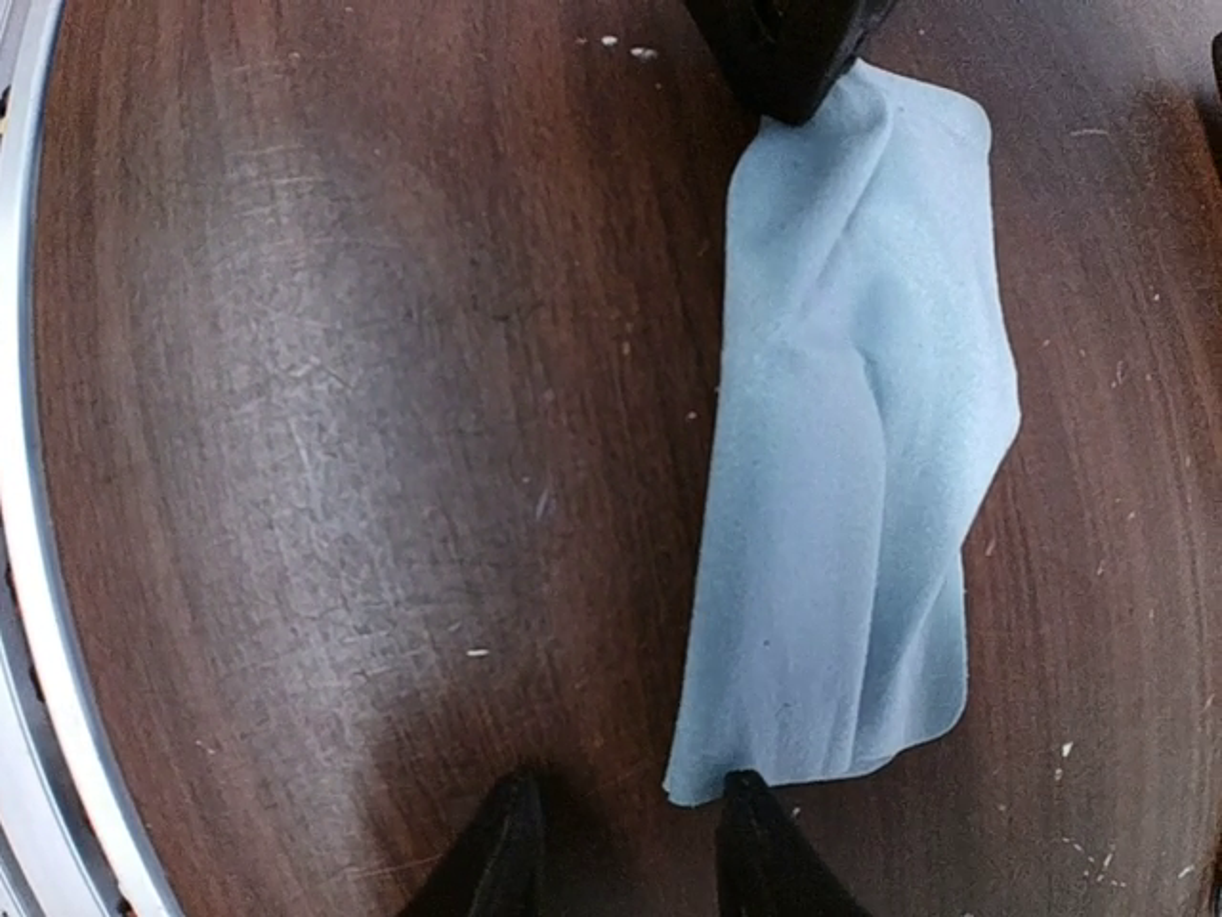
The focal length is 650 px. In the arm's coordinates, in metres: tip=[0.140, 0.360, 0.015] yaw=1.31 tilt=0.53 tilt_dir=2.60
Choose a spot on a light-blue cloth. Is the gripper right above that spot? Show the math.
Light-blue cloth: pixel (867, 415)
Going straight down, the gripper lands at: (625, 789)
Error right in the image ~ 0.039 m
Error up in the image ~ 0.060 m
Image right, in the arm's axes = (cos(yaw), sin(yaw)) = (cos(1.31), sin(1.31)) = (0.258, 0.966)
Image up, in the arm's axes = (-sin(yaw), cos(yaw)) = (-0.966, 0.258)
Move = error right * image right + error up * image up = 0.039 * (0.258, 0.966) + 0.060 * (-0.966, 0.258) = (-0.048, 0.053) m
Target = tip + move = (0.140, 0.360) + (-0.048, 0.053) = (0.092, 0.413) m
Distance to move = sqrt((-0.048)**2 + 0.053**2) = 0.072 m
Lined up (within 0.02 m)? 0.072 >= 0.02, so no
